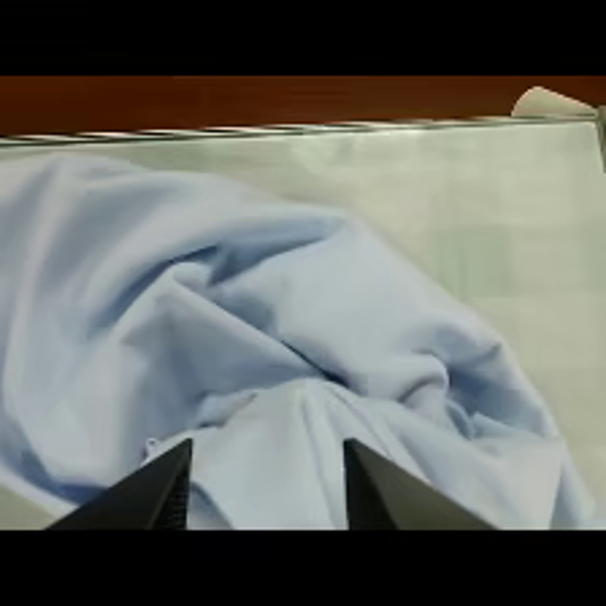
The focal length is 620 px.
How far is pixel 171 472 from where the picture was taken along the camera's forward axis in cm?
16.5

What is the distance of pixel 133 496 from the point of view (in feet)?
0.481

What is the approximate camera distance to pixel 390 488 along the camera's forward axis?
155 mm

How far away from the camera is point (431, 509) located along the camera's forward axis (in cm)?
14.1

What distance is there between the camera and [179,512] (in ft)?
0.579
